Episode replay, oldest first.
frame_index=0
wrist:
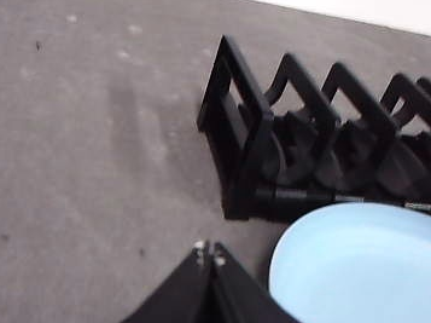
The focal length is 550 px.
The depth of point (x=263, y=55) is 62.4 cm.
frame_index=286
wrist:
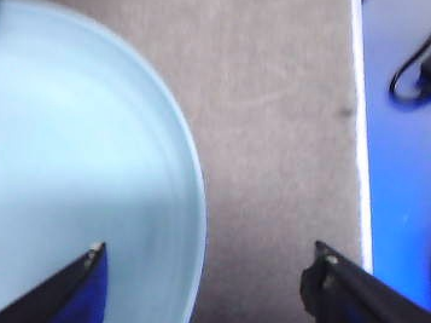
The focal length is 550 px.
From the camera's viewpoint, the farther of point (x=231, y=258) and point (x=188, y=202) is point (x=231, y=258).
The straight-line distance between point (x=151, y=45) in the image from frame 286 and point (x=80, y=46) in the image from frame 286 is 17.3 cm.
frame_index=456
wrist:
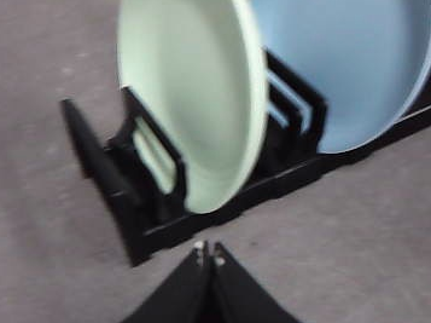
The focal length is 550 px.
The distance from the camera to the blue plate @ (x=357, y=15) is 45.3 cm.
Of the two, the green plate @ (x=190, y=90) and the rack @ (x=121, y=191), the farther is the green plate.
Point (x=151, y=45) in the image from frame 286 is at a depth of 38.1 cm.
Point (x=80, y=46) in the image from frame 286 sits 21.1 cm from the camera.
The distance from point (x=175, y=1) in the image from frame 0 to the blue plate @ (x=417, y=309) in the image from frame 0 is 50.0 cm.
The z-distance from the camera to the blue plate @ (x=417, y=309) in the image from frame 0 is 33.6 cm.
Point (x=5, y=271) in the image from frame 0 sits 27.7 cm from the camera.
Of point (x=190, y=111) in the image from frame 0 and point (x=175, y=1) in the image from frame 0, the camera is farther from point (x=175, y=1) in the image from frame 0.
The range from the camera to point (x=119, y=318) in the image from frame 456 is 38.5 cm.
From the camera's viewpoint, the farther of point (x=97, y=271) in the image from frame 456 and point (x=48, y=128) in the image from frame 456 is point (x=48, y=128) in the image from frame 456.
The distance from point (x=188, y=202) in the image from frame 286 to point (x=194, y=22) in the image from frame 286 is 20.9 cm.
